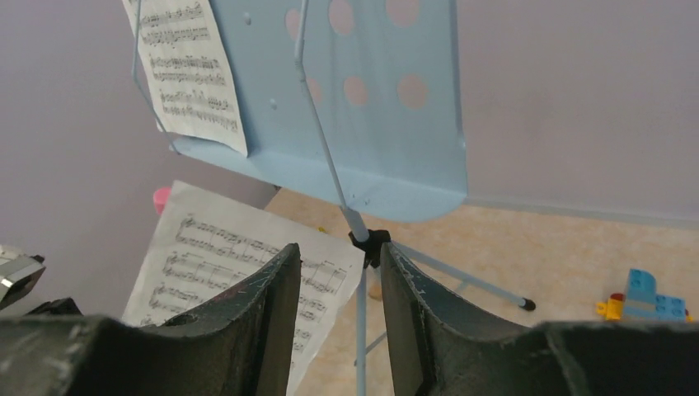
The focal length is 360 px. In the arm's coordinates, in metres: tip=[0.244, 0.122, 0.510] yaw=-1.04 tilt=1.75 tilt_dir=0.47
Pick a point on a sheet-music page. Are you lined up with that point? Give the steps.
Sheet-music page: pixel (219, 237)
Going straight down, the gripper lands: below the picture
Gap right in the picture ≈ -0.154 m
Gap up in the picture ≈ 0.138 m
Picture right, in the arm's axes = (cos(yaw), sin(yaw)) = (cos(-1.04), sin(-1.04)) = (0.506, -0.862)
Picture up, in the arm's axes = (-sin(yaw), cos(yaw)) = (0.862, 0.506)
Move = gap right * picture right + gap up * picture up = -0.154 * (0.506, -0.862) + 0.138 * (0.862, 0.506) = (0.041, 0.203) m
Goal = tip + move = (0.244, 0.122) + (0.041, 0.203) = (0.285, 0.325) m
Length of the move = sqrt(0.041^2 + 0.203^2) = 0.207 m
Lined up (within 0.02 m)? 0.207 >= 0.02, so no
